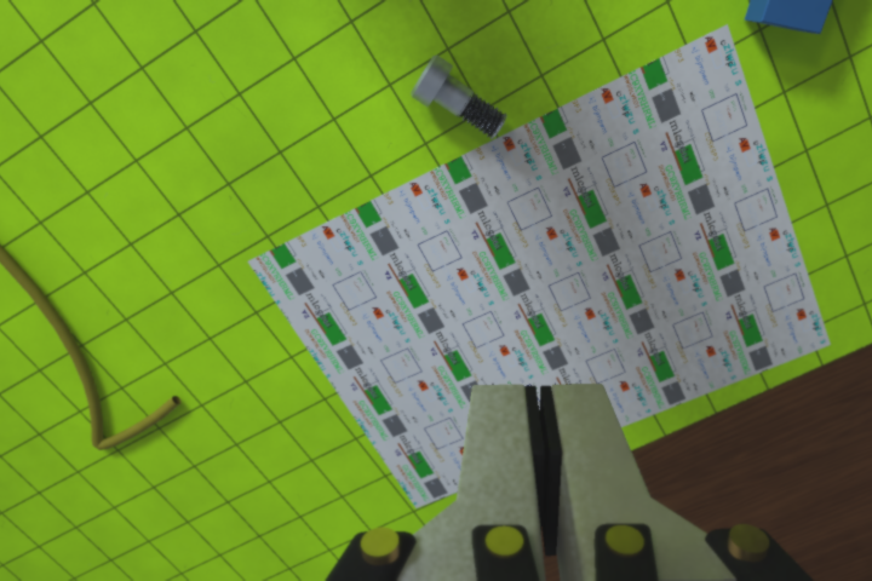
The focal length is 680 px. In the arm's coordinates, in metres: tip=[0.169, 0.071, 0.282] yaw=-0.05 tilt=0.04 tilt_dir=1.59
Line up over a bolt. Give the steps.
Bolt: pixel (455, 97)
Going straight down, the gripper lands at: (497, 134)
Error right in the picture ≈ -0.022 m
Error up in the picture ≈ 0.023 m
Picture right, in the arm's axes = (cos(yaw), sin(yaw)) = (cos(-0.05), sin(-0.05)) = (0.999, -0.050)
Picture up, in the arm's axes = (-sin(yaw), cos(yaw)) = (0.050, 0.999)
Move = error right × picture right + error up × picture up = -0.022 × (0.999, -0.050) + 0.023 × (0.050, 0.999) = (-0.021, 0.024) m
Goal = tip + move = (0.169, 0.071) + (-0.021, 0.024) = (0.148, 0.095) m
Length of the move = √((-0.021)² + 0.024²) = 0.032 m
Lined up to begin with (within 0.02 m)? 0.032 ≥ 0.02, so no
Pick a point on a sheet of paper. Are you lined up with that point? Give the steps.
Sheet of paper: pixel (560, 266)
Going straight down, the gripper lands at: (497, 134)
Error right in the picture ≈ 0.037 m
Error up in the picture ≈ -0.079 m
Picture right, in the arm's axes = (cos(yaw), sin(yaw)) = (cos(-0.05), sin(-0.05)) = (0.999, -0.050)
Picture up, in the arm's axes = (-sin(yaw), cos(yaw)) = (0.050, 0.999)
Move = error right × picture right + error up × picture up = 0.037 × (0.999, -0.050) + (-0.079) × (0.050, 0.999) = (0.033, -0.081) m
Goal = tip + move = (0.169, 0.071) + (0.033, -0.081) = (0.202, -0.010) m
Length of the move = √(0.033² + (-0.081)²) = 0.087 m
Lined up (within 0.02 m)? 0.087 ≥ 0.02, so no
